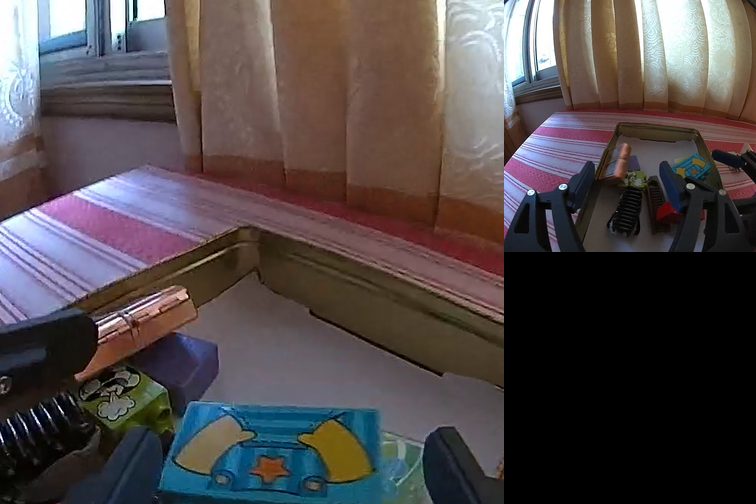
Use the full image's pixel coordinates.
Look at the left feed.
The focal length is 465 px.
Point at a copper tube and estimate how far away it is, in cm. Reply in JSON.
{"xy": [142, 325], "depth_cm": 20.1}
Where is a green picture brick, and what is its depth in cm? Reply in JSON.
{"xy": [126, 396], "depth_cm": 18.0}
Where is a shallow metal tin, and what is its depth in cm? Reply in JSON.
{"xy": [404, 312], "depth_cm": 24.1}
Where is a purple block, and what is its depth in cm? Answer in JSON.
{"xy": [193, 357], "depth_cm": 22.0}
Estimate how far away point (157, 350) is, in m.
0.222
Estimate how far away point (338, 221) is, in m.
0.421
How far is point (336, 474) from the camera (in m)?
0.120
